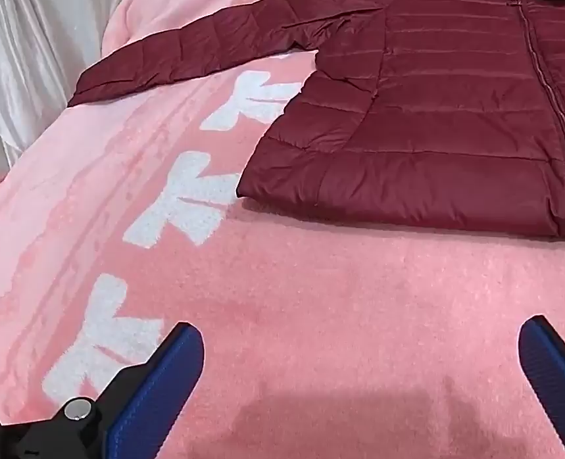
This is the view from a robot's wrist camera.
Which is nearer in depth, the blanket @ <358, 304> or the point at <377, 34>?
The blanket @ <358, 304>.
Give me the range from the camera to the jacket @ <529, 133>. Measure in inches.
About 10.2 inches.
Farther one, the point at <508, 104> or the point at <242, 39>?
The point at <242, 39>.
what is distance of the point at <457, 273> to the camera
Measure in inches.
About 9.5 inches.
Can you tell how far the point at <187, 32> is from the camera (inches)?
About 22.7 inches.
